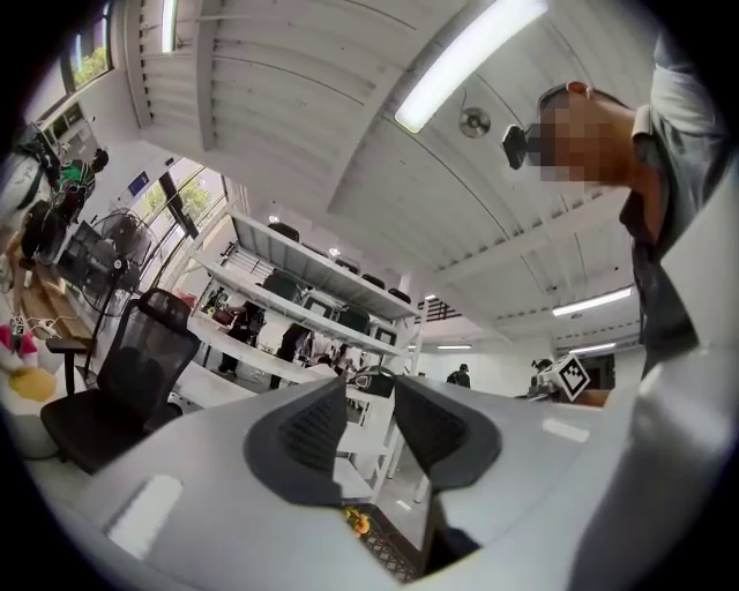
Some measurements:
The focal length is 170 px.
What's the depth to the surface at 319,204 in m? The depth is 2.00 m.
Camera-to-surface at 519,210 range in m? Estimated at 1.36 m.
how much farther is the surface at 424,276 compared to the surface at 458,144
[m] 1.56 m behind.
